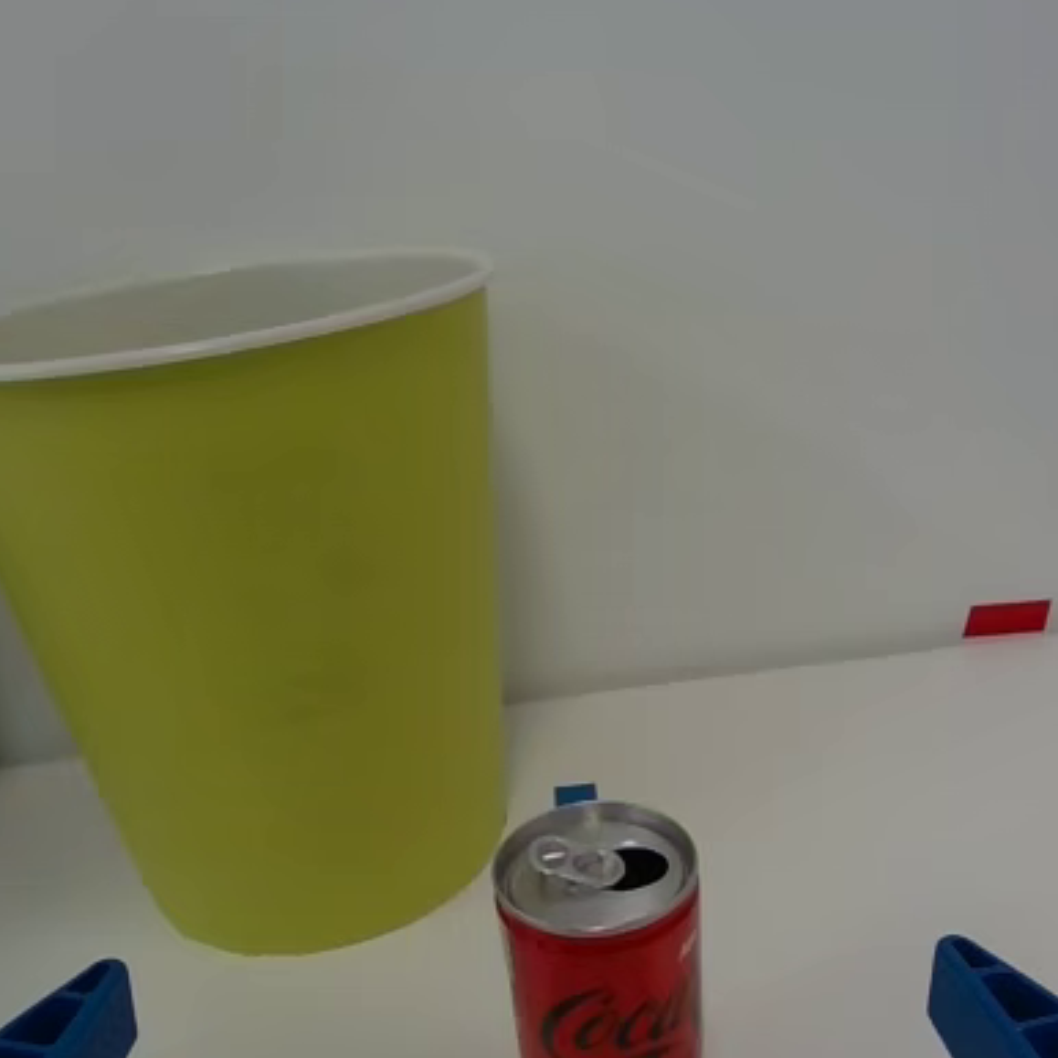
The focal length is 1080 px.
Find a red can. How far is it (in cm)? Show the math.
Pixel: (604, 996)
Opposite edges: (515, 996), (701, 990)
Apparent size = √((701 - 515)² + (996 - 990)²) = 186 px
Physical size ≈ 4.8 cm
Distance from the camera = focal length · physical size / apparent size = 1080 · 4.8 / 186 = 27.9 cm
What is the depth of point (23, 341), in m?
0.411
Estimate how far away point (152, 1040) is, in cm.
37.6
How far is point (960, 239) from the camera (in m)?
0.474
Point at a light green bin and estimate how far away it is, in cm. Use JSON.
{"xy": [250, 604], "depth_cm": 32.8}
